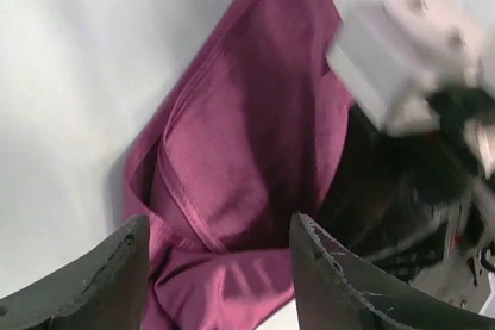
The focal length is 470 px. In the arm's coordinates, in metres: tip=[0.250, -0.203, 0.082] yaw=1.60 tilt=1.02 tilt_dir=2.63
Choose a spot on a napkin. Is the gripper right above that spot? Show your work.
Napkin: at (244, 155)
Where the gripper would land: (104, 199)
Gap right in the image ≈ 0.083 m
Gap up in the image ≈ 0.017 m
Image right, in the arm's axes = (cos(yaw), sin(yaw)) = (cos(1.60), sin(1.60)) = (-0.029, 1.000)
Image up, in the arm's axes = (-sin(yaw), cos(yaw)) = (-1.000, -0.029)
Move = gap right * image right + gap up * image up = 0.083 * (-0.029, 1.000) + 0.017 * (-1.000, -0.029) = (-0.019, 0.083) m
Goal = tip + move = (0.250, -0.203) + (-0.019, 0.083) = (0.231, -0.120) m
Length of the move = sqrt((-0.019)^2 + 0.083^2) = 0.085 m
Lined up (within 0.02 m)? 0.085 >= 0.02, so no
